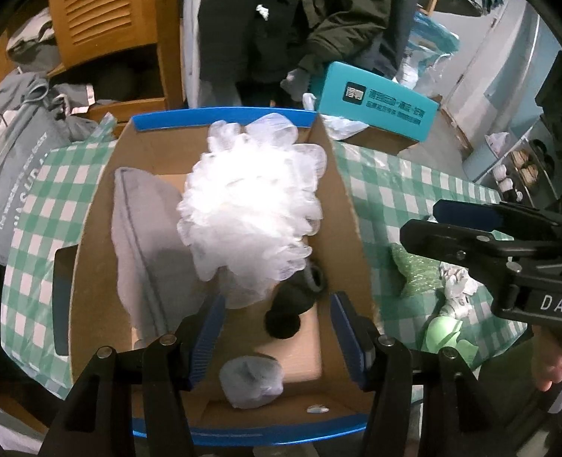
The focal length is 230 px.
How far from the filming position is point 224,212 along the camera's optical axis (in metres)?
0.15

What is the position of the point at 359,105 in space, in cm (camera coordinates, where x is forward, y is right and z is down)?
(46.8, 18.9, -29.4)

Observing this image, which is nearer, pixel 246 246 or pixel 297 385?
pixel 246 246

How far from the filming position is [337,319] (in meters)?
0.10

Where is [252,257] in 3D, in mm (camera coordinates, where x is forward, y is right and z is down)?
(177, -22, 23)

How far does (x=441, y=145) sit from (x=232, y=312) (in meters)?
1.56

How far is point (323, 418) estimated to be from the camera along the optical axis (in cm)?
12.9

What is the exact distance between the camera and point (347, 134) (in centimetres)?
50.6

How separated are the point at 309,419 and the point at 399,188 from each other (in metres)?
0.36

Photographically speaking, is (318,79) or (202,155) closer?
(202,155)

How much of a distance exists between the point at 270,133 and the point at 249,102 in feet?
2.30

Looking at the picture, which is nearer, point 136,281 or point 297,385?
point 136,281

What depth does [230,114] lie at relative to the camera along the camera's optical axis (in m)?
0.23

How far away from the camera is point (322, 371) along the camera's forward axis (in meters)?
0.21

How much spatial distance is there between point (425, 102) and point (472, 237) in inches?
23.59

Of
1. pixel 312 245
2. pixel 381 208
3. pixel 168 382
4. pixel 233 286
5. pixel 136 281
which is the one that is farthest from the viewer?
pixel 381 208

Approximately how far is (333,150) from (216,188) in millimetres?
116

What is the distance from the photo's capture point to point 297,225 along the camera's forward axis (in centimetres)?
18.8

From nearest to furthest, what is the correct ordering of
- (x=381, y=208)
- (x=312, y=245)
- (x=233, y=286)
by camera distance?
(x=233, y=286), (x=312, y=245), (x=381, y=208)

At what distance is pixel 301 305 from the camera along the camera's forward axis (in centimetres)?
21.7

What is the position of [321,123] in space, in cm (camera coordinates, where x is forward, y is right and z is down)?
(22.3, 4.4, -11.2)

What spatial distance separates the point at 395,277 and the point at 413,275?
29mm

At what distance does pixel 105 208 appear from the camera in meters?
0.17
